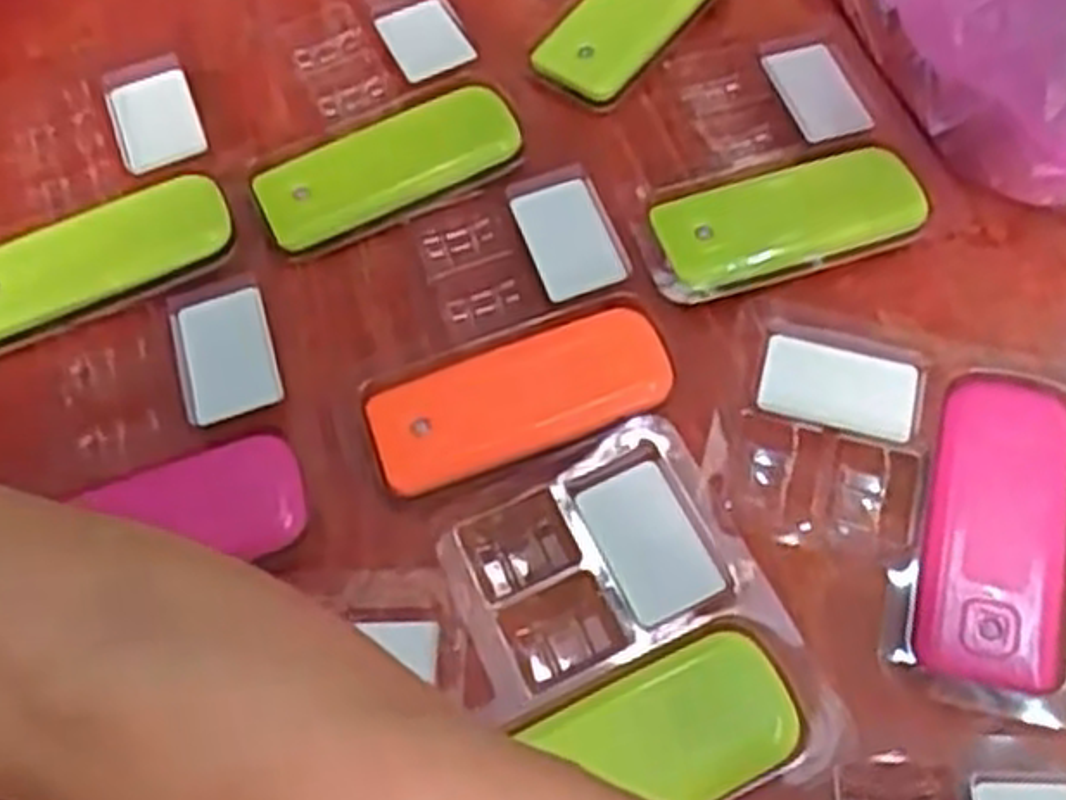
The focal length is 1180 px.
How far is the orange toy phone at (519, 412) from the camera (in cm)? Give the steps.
Edges: (375, 456), (666, 347)
Physical size across the line of sight ~ 10.7 cm
Size in the image = sqrt((666 - 375)**2 + (456 - 347)**2) = 311 px
Depth = focal length * physical size / size in the image = 1180 * 10.7 / 311 = 40.6 cm
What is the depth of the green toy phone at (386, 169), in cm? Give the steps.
Edges: (263, 222), (513, 114)
Physical size across the line of sight ~ 10.8 cm
Size in the image = sqrt((513 - 263)**2 + (222 - 114)**2) = 272 px
Depth = focal length * physical size / size in the image = 1180 * 10.8 / 272 = 46.9 cm
